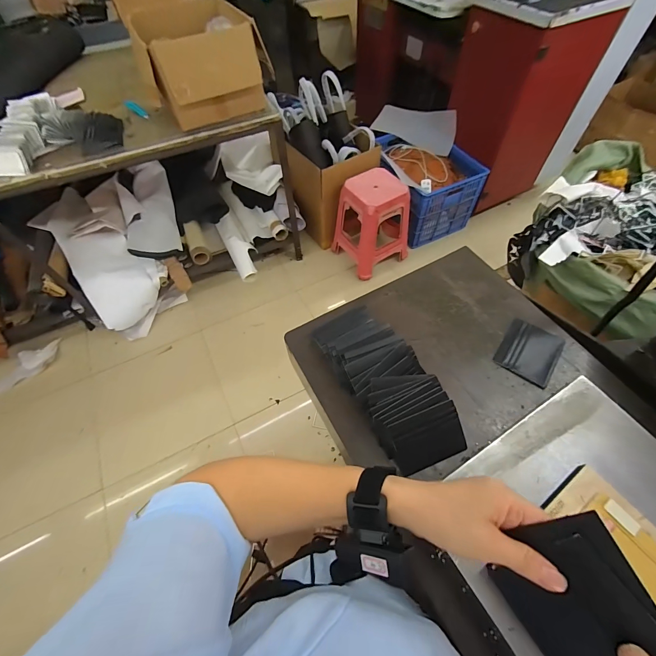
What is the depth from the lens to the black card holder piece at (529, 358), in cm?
52.0
